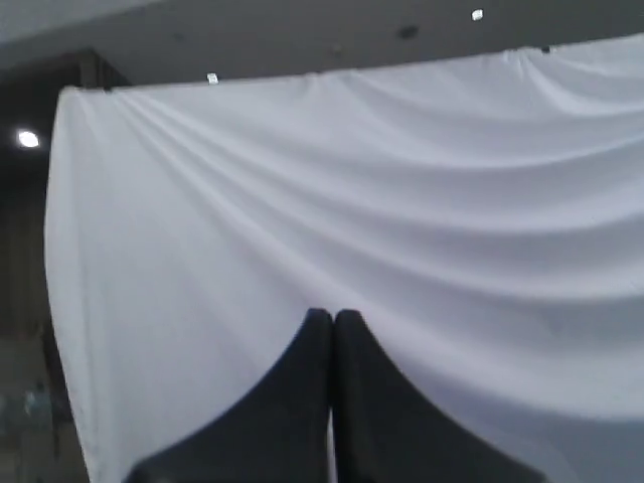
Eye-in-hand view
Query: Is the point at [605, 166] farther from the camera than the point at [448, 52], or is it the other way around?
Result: The point at [448, 52]
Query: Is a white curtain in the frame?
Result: Yes
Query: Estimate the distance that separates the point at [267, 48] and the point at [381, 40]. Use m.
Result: 0.63 m
